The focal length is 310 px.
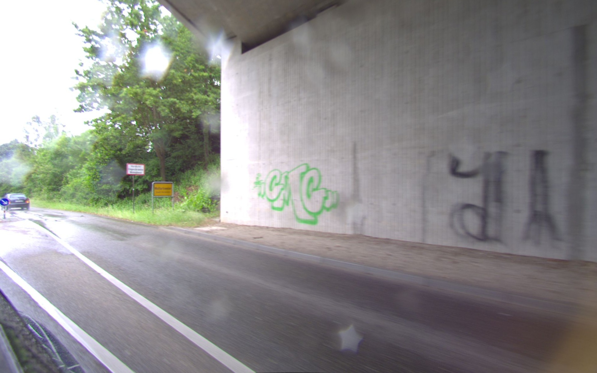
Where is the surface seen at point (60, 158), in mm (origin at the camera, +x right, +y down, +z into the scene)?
(-23932, -2688, 31849)

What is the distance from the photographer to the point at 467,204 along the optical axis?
21.3 ft

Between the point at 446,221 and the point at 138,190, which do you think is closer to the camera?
the point at 446,221

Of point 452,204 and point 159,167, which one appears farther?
point 159,167

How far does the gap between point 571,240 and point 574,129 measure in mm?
1859

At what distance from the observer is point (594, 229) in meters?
5.17

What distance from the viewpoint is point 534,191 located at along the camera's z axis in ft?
18.8

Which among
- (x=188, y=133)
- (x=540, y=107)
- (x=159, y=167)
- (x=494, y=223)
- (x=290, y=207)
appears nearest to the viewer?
(x=540, y=107)

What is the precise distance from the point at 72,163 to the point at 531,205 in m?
37.0

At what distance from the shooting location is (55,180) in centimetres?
3234

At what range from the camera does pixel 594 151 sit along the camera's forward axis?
517 cm

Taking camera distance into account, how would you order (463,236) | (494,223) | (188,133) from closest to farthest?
(494,223) < (463,236) < (188,133)

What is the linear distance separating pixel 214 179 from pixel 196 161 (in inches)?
300

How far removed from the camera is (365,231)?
819cm

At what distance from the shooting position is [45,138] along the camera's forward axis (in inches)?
1710

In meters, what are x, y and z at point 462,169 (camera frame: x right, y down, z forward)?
(3.58, -0.34, 6.58)

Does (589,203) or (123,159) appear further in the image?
(123,159)

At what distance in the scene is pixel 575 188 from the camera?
5.36 metres

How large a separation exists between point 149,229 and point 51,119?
48972mm

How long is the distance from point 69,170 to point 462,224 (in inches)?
1460

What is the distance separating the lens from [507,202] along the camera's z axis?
6033mm

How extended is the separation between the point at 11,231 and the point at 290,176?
11634mm

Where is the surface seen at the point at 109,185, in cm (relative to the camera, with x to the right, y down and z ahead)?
(-1368, -3, 2302)
